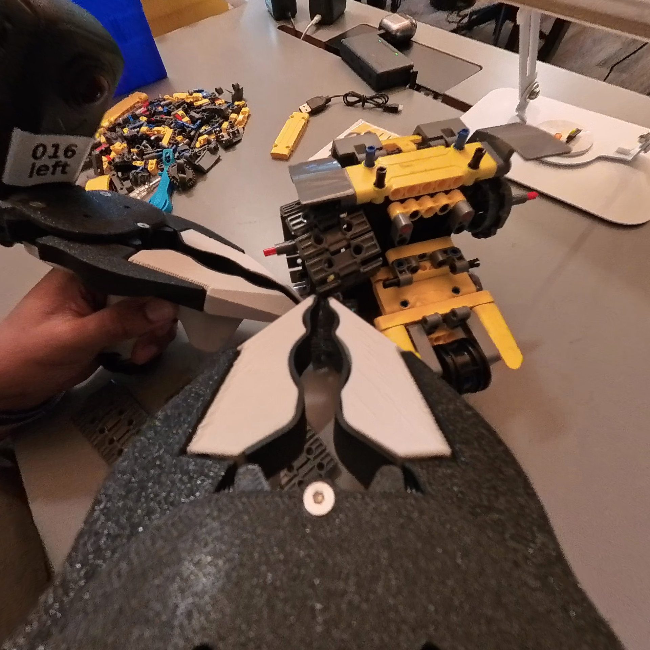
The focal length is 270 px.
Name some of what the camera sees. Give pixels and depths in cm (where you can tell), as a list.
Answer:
- vehicle [422, 176]: 13.3 cm
- black box [376, 63]: 38.6 cm
- yellow beam [289, 133]: 34.9 cm
- USB cable [351, 100]

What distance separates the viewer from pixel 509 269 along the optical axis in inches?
9.78

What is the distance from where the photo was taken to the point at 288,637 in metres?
0.037

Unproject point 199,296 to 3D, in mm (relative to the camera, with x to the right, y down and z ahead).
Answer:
(-66, -15, 143)

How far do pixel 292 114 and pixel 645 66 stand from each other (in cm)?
274.6

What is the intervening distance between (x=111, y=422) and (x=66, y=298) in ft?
0.323

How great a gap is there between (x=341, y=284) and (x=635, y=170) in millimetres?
379

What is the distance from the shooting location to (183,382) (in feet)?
0.722

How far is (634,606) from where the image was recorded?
0.148m

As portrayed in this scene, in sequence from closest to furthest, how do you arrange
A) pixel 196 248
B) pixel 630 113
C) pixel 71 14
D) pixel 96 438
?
pixel 71 14 → pixel 196 248 → pixel 96 438 → pixel 630 113

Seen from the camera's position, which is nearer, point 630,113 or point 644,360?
point 644,360

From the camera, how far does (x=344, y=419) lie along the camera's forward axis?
72 millimetres

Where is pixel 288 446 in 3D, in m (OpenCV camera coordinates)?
(-0.009, 0.031, 0.070)

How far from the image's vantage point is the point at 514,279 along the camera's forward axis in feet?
0.800

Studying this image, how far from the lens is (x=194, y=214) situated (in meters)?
0.305

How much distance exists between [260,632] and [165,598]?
0.015m

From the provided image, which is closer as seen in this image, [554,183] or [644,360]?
[644,360]

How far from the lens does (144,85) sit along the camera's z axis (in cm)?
44.3
